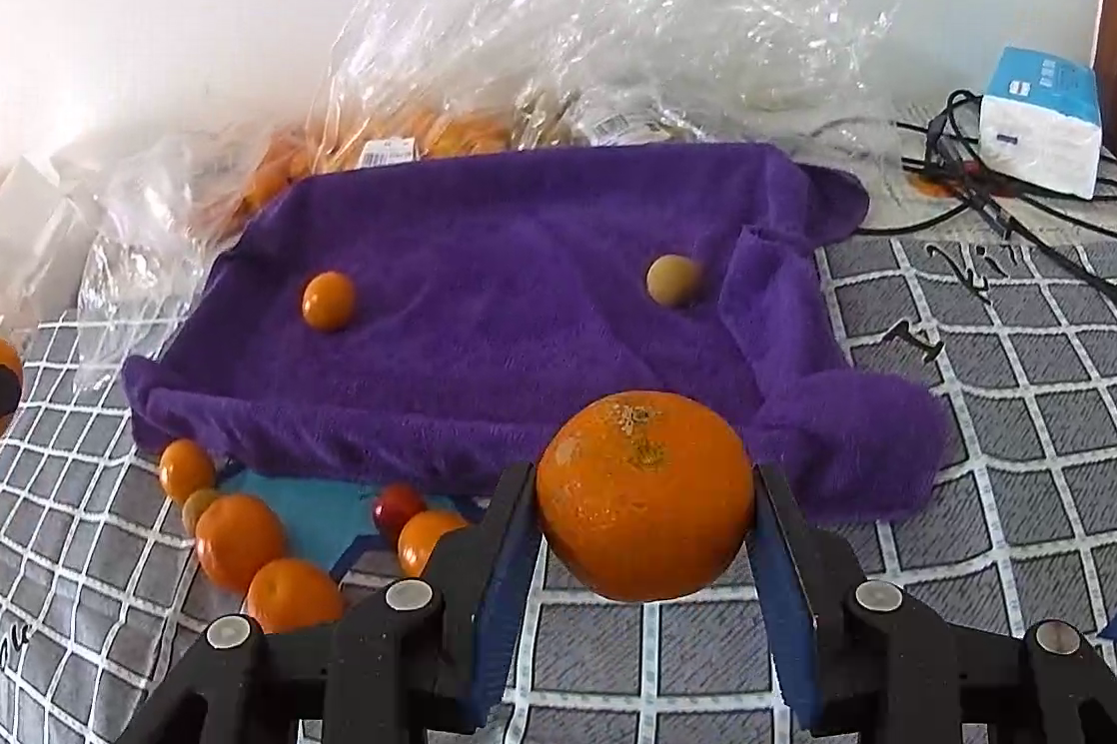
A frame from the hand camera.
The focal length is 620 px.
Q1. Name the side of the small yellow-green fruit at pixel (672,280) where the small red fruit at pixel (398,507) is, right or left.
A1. left

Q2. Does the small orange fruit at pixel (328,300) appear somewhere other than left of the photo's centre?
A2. no

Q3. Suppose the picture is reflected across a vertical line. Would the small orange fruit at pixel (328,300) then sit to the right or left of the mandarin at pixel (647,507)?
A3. right

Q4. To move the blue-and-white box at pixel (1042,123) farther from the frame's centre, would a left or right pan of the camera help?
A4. left

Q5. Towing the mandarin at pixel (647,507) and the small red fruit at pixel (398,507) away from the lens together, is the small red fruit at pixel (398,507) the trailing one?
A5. no

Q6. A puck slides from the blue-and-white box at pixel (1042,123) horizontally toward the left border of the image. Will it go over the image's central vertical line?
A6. yes

